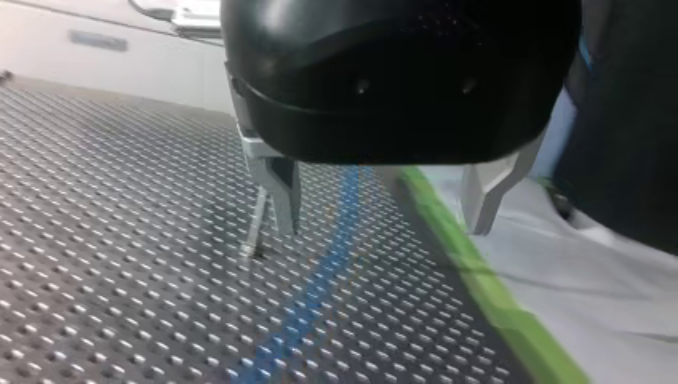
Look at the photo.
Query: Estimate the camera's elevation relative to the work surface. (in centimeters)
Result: 21 cm
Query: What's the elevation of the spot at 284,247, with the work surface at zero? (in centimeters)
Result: 0 cm
